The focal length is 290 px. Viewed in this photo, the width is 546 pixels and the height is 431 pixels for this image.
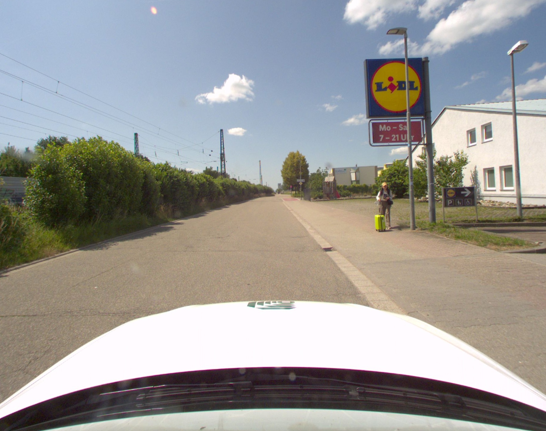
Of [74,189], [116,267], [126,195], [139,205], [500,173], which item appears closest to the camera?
[116,267]

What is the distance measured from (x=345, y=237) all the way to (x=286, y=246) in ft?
7.12

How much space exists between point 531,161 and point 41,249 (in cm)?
2047

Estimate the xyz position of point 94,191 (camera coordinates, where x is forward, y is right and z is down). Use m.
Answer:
(10.36, -6.50, -0.88)

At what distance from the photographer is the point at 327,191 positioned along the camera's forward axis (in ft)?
141

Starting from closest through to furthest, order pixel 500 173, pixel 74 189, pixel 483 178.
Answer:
pixel 74 189
pixel 500 173
pixel 483 178

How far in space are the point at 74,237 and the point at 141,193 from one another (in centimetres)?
496

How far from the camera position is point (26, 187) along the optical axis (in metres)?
8.43

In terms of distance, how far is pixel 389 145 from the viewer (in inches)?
384

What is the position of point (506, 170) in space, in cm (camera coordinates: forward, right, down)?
(1881, 1497, -293)

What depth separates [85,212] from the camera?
9.64m

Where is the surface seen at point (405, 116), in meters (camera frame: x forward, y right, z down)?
(9.63, 4.43, -3.31)

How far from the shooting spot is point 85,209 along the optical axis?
10007 mm

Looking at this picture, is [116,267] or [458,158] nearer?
[116,267]

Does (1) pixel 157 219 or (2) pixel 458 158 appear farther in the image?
(2) pixel 458 158

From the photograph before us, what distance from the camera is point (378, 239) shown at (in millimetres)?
8326

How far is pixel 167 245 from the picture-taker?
27.9 ft

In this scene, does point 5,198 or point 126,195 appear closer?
point 5,198

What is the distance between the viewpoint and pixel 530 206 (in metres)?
12.9

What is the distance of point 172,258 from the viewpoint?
6736 mm

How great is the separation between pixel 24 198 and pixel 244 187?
5152 cm

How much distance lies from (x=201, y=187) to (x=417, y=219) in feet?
63.6

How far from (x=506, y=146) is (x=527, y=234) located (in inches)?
428
